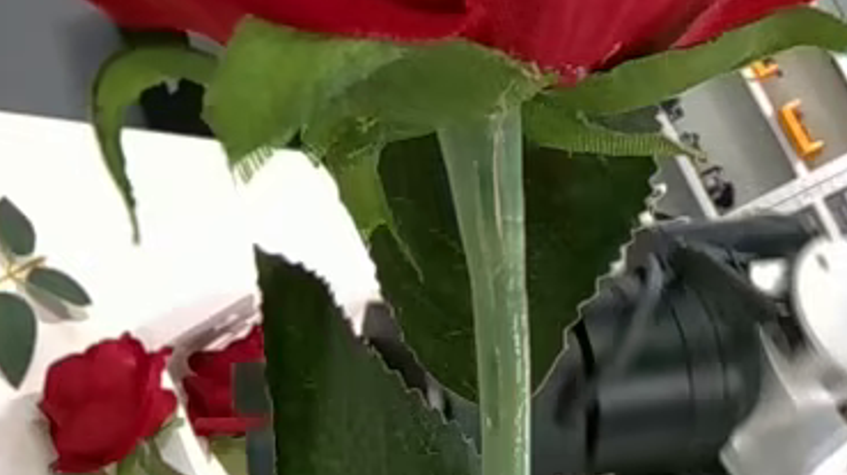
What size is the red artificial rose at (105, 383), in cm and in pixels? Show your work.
Real size ≈ 6.4 cm
Edge pixels: (97, 344), (122, 456)
Size in pixels = sqrt((122 - 97)^2 + (456 - 344)^2) = 115 px
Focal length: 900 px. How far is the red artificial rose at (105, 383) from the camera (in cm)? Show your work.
Depth = focal length * real size / size in pixels = 900 * 6.4 / 115 = 50.1 cm
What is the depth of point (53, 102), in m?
1.919
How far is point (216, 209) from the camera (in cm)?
81.1
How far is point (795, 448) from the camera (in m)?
0.377
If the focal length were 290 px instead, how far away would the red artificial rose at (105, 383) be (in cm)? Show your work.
Depth = focal length * real size / size in pixels = 290 * 6.4 / 115 = 16.1 cm
